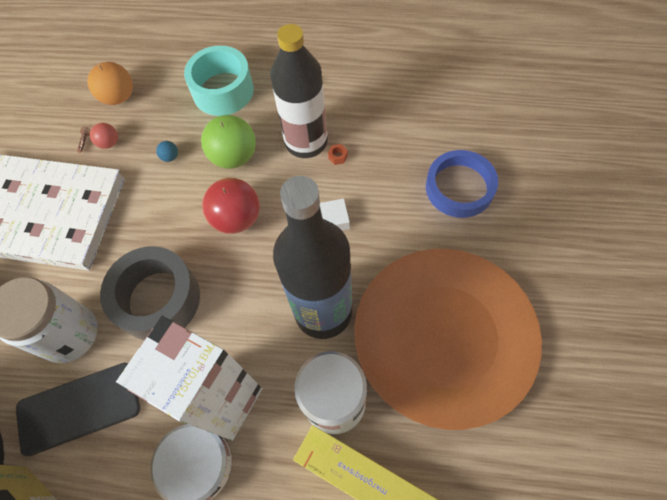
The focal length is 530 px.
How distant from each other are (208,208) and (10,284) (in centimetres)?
24.0

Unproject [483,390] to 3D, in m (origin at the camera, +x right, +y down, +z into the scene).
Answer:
(0.178, 0.167, 0.624)

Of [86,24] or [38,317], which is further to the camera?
[86,24]

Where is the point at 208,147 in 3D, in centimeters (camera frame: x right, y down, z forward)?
(-17.4, -14.3, 72.8)

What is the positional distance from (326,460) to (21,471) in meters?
0.349

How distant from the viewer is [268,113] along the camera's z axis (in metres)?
0.818

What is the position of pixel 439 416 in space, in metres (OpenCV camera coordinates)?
(0.123, 0.193, 0.608)

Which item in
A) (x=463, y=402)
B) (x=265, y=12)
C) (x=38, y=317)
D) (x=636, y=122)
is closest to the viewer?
(x=38, y=317)

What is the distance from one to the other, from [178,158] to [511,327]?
0.530 metres

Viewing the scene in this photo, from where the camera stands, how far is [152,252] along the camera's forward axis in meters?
0.674

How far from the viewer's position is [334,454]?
57.3cm

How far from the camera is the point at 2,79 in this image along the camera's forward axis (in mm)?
871

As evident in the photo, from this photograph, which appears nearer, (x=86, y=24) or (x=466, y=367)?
(x=466, y=367)

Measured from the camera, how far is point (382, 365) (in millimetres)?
638

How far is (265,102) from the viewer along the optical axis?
827 mm

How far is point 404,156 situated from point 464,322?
0.262 m

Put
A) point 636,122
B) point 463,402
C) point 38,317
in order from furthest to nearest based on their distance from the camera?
point 636,122
point 463,402
point 38,317

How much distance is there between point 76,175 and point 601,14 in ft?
2.860

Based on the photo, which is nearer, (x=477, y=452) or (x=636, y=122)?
(x=477, y=452)

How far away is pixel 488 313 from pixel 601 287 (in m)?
0.153

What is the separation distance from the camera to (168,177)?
2.549ft

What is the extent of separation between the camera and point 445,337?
2.153ft

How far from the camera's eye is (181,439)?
1.938ft
